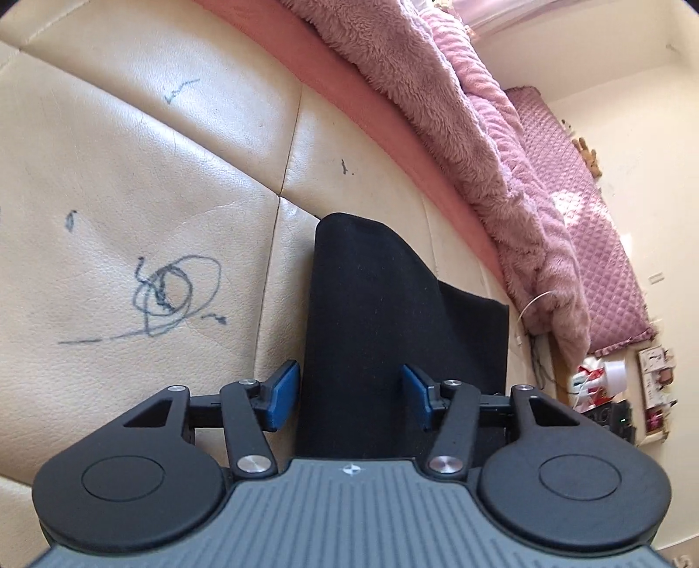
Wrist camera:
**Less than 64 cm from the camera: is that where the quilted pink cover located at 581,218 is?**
No

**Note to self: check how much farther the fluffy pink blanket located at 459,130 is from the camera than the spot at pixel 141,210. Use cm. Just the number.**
29.6

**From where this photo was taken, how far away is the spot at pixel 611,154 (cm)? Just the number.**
153.8

